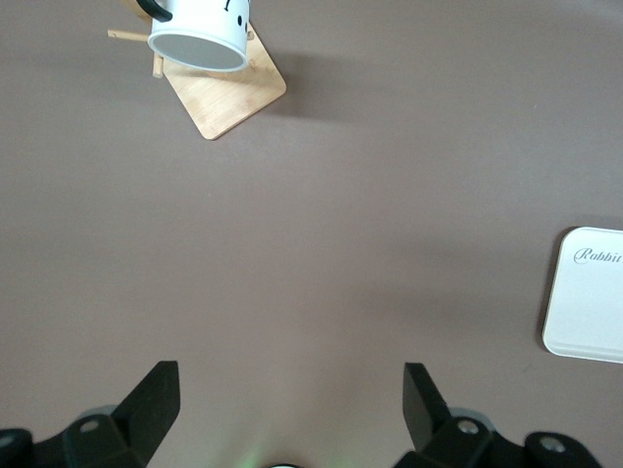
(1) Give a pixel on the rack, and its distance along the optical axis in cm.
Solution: <228, 93>, 62.3 centimetres
